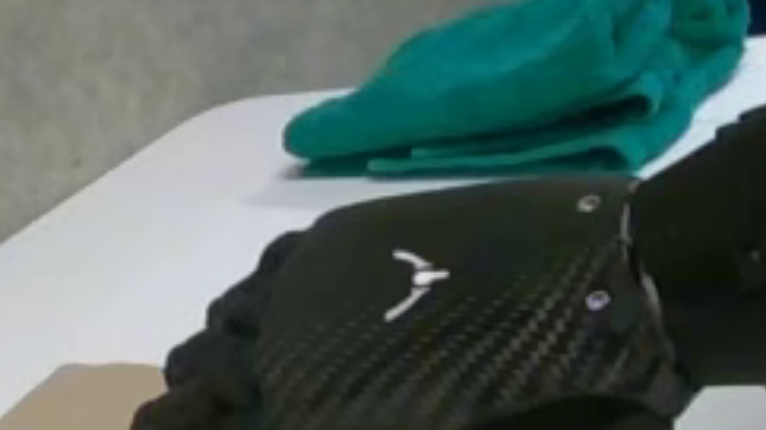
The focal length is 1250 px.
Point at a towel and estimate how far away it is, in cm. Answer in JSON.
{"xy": [583, 74], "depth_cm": 61.8}
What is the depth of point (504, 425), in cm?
26.4
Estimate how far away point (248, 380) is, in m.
0.294
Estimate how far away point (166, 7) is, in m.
1.000
